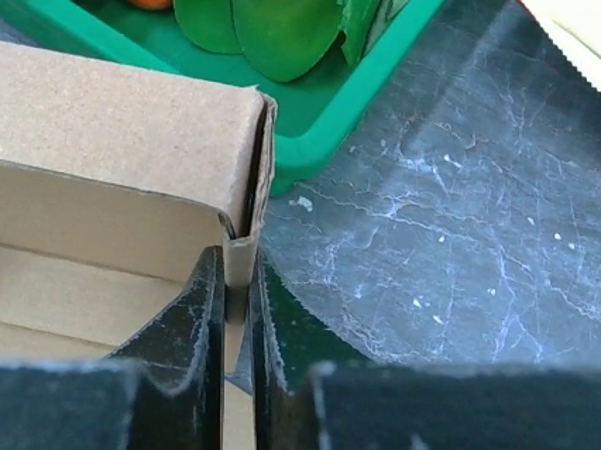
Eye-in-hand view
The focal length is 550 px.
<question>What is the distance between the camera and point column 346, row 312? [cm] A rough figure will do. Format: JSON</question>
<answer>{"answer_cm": 24}</answer>
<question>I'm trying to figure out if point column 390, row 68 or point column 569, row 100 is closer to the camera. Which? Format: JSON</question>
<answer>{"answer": "point column 390, row 68"}</answer>
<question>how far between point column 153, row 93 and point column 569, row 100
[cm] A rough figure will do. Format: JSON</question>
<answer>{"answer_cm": 25}</answer>
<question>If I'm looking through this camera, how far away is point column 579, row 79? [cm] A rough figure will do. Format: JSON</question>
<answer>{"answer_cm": 30}</answer>
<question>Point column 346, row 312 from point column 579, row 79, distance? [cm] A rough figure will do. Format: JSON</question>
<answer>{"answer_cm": 19}</answer>
